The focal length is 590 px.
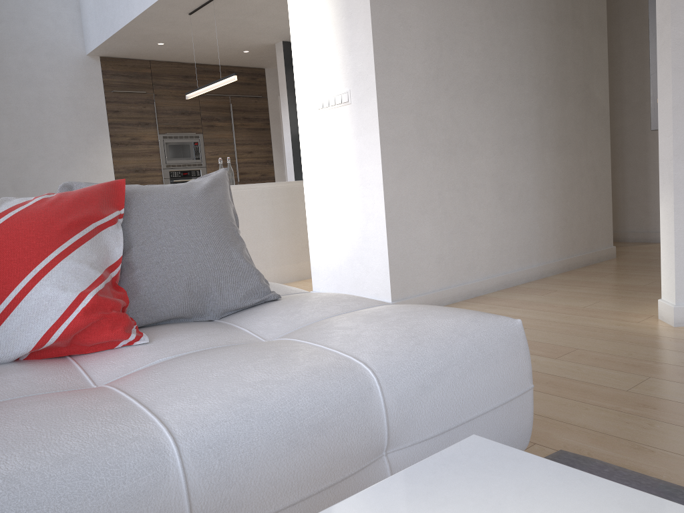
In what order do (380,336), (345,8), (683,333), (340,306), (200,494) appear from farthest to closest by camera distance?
1. (345,8)
2. (683,333)
3. (340,306)
4. (380,336)
5. (200,494)

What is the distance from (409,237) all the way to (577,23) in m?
2.37

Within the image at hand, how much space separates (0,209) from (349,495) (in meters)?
1.03

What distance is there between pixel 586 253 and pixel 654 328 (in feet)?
6.54

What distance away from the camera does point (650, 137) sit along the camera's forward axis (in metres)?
5.57

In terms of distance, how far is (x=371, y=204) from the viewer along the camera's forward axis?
132 inches

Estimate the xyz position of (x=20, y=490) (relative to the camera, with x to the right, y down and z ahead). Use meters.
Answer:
(-0.42, 0.31, 0.78)

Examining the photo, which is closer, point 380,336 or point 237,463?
point 237,463

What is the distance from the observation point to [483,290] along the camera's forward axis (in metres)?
3.83

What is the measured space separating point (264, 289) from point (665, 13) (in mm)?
2221

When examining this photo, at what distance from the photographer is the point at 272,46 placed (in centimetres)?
708

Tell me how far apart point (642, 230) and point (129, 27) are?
213 inches

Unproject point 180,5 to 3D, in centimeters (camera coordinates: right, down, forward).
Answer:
(-145, -226, 531)

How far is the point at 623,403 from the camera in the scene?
191cm

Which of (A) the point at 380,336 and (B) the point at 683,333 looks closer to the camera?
(A) the point at 380,336

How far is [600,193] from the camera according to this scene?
4747mm

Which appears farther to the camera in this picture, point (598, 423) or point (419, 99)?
point (419, 99)

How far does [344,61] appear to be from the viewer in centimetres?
337

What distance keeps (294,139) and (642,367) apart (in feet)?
17.7

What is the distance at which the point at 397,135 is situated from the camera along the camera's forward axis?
10.9 ft

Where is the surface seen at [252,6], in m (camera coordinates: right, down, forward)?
(-0.84, -2.33, 5.51)

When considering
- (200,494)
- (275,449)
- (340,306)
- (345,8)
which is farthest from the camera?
(345,8)

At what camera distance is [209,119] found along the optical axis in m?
7.78
